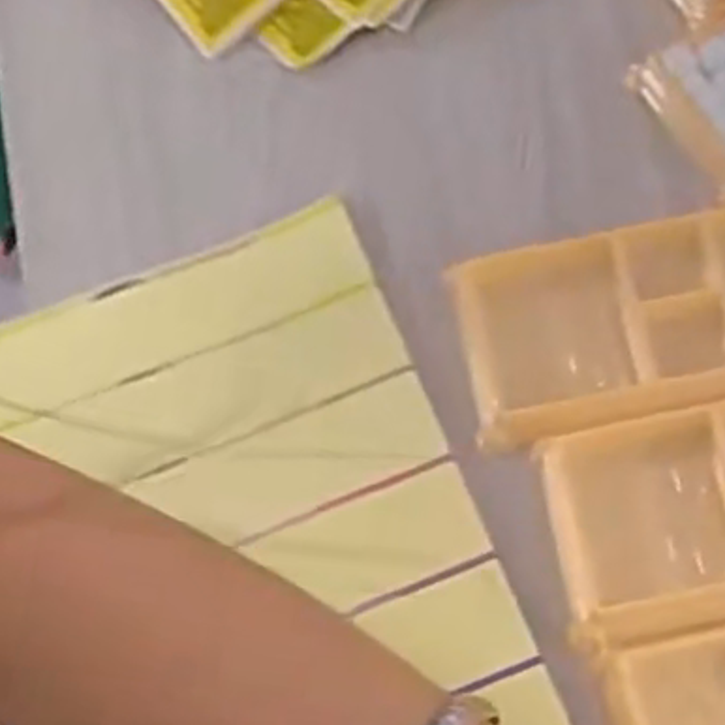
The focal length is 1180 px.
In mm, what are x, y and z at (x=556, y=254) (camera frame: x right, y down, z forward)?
(72, -39, 442)

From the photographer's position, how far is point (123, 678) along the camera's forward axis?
0.290 m

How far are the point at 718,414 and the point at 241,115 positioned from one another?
0.793ft

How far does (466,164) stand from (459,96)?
1.24 inches

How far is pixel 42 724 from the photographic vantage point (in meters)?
0.311

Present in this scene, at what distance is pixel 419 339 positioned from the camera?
17.13 inches

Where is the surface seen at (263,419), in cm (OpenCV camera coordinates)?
(-3.4, 2.2, 43.9)

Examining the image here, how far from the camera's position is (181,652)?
0.291 metres

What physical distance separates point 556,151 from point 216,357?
0.162 meters

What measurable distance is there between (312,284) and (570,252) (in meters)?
0.098

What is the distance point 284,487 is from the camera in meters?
0.422

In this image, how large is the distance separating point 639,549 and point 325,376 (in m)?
0.130

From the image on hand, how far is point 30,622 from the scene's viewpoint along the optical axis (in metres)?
0.292

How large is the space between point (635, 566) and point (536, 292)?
106 millimetres

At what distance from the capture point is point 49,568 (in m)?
0.294

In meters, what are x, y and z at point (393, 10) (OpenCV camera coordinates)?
(0.016, -0.143, 0.522)

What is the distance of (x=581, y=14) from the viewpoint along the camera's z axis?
1.670ft

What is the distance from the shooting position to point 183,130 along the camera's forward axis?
529 millimetres
